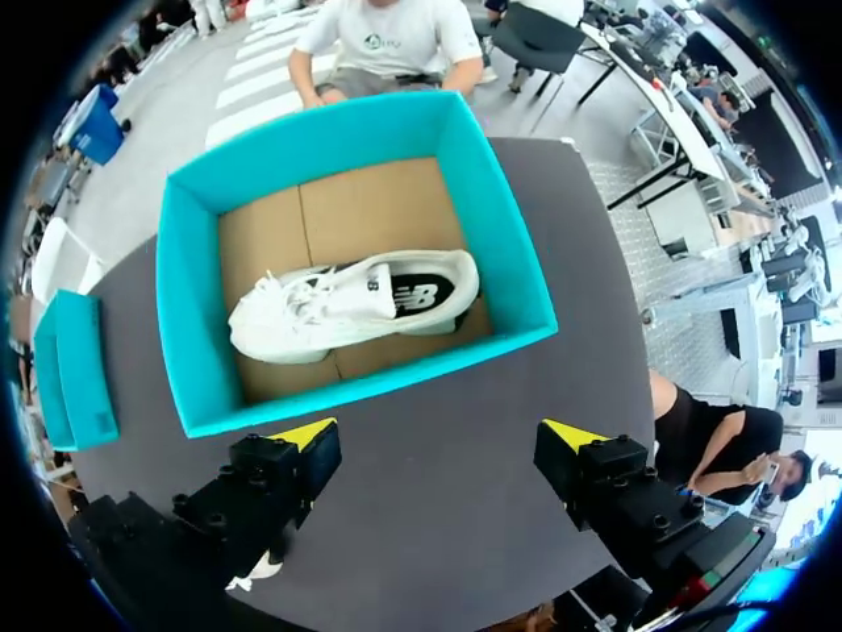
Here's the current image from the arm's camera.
1. How far should the jaws open to grab the sneaker at column 299, row 315?
Roughly 7.3cm.
2. quick check: the sneaker at column 299, row 315 or the black insole closer to cam?
The sneaker, by the look of it.
3. Camera distance of the tongue?
I'd estimate 24.3cm.
4. Please determine how far apart the black insole at column 416, row 292 and the tongue at column 363, row 295 are.
Roughly 7.9cm.
